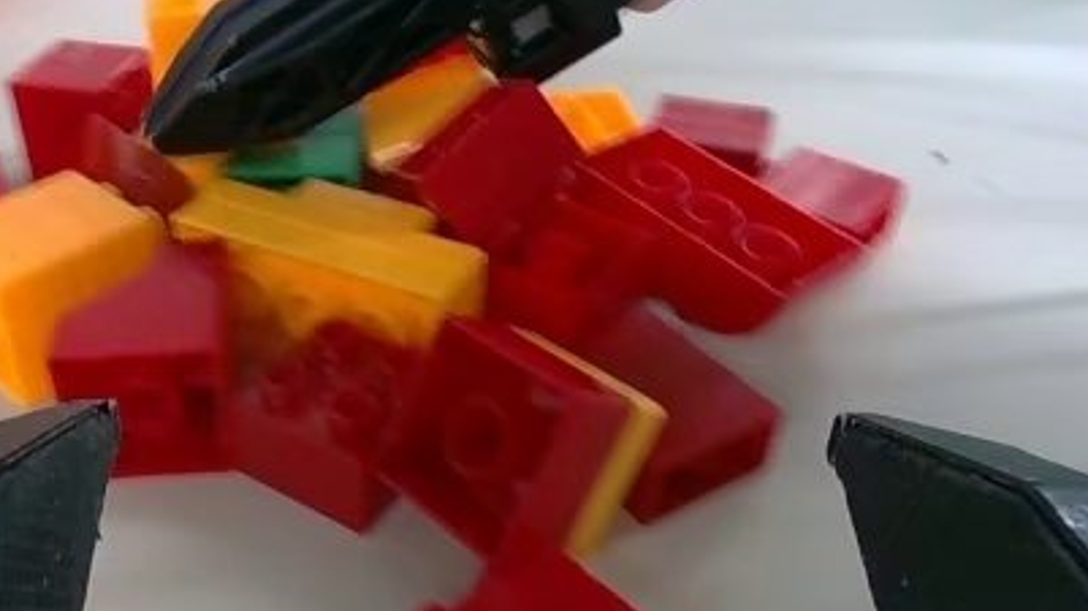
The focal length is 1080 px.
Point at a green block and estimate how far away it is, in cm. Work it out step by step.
Location: (332, 150)
Edge pixels: (236, 151), (364, 146)
Size in pixels = sqrt((364 - 236)^2 + (151 - 146)^2) = 128 px
Actual size ≈ 2.7 cm
Distance = focal length * actual size / size in pixels = 1080 * 2.7 / 128 = 22.8 cm
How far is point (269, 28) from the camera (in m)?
0.206
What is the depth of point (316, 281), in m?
0.204
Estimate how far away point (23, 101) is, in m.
0.259
